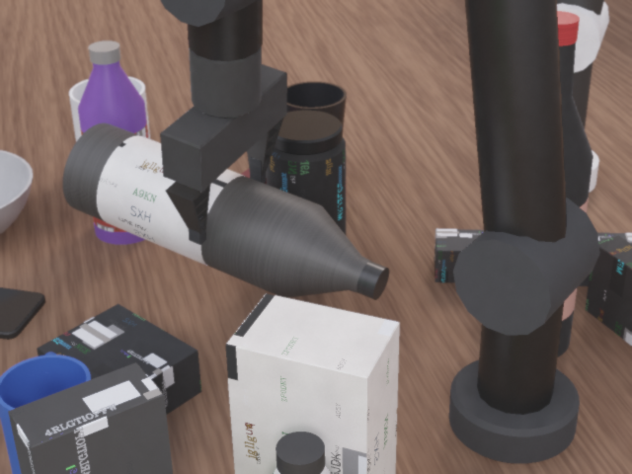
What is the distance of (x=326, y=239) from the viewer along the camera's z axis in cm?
92.3

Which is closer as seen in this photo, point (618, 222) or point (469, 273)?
point (469, 273)

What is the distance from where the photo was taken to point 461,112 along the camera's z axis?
1.40 metres

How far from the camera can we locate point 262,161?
38.70 inches

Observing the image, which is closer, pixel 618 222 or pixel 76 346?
pixel 76 346

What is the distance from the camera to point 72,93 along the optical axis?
48.18 inches

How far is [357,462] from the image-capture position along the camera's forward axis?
70.6 cm

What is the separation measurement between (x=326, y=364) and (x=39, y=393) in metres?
0.27

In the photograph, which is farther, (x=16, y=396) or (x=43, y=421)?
(x=16, y=396)

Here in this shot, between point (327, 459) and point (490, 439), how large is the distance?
17.2 cm

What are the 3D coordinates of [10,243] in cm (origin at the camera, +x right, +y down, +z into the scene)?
(-32.1, 0.7, 113.9)

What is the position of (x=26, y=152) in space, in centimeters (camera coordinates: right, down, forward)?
(-35.4, -10.3, 132.4)

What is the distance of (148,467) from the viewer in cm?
67.8

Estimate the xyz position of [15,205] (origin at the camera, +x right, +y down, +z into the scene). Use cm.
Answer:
(-30.6, -3.2, 110.3)

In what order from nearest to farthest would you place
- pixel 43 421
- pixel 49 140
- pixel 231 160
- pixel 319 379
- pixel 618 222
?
pixel 43 421 < pixel 319 379 < pixel 231 160 < pixel 618 222 < pixel 49 140

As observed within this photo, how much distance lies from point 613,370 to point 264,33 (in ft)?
2.98

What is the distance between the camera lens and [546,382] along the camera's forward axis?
2.726 ft

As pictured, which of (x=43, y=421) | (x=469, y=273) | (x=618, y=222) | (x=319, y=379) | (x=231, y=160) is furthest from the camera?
(x=618, y=222)

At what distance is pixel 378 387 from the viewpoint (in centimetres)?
69.7

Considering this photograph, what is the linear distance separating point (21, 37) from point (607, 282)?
105.6cm

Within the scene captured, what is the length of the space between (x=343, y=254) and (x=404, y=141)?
437 millimetres

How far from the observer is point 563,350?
3.140 ft

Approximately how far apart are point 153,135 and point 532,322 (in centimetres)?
71.4
